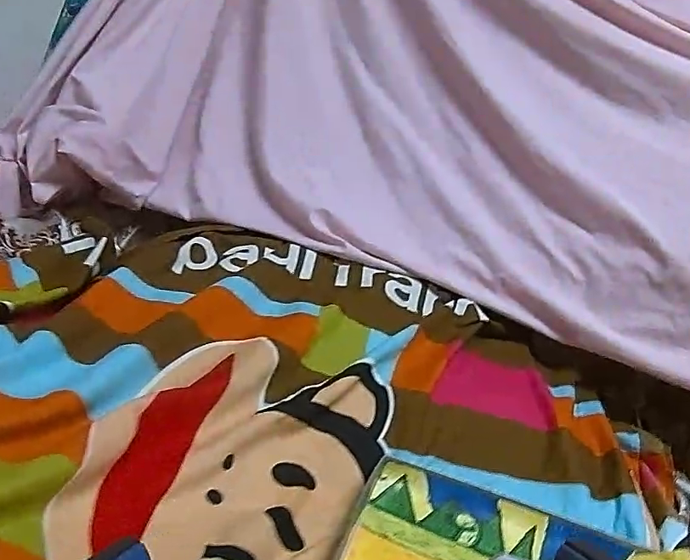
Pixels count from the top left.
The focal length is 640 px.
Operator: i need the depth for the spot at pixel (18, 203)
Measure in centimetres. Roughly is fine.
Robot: 78 cm
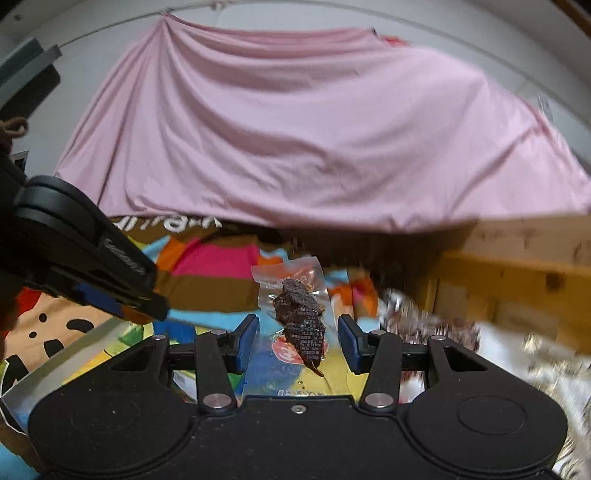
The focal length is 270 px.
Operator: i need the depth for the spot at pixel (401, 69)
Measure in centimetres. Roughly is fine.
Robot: 49 cm
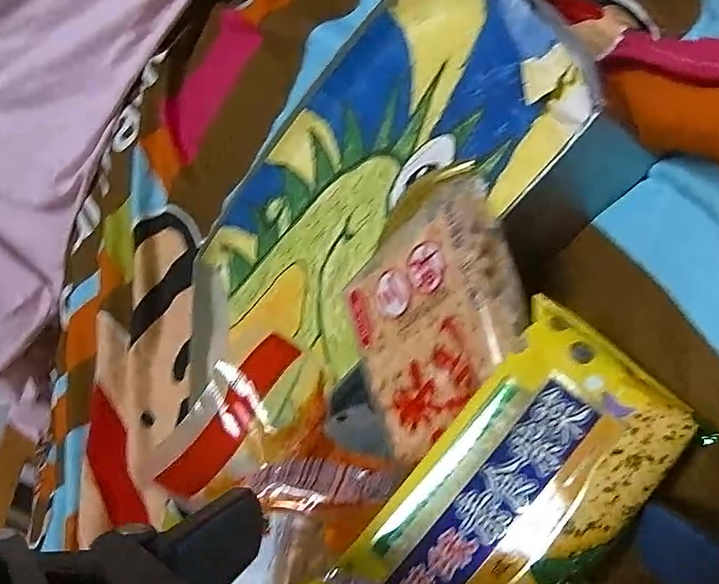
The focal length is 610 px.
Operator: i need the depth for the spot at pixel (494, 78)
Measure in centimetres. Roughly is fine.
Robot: 30 cm
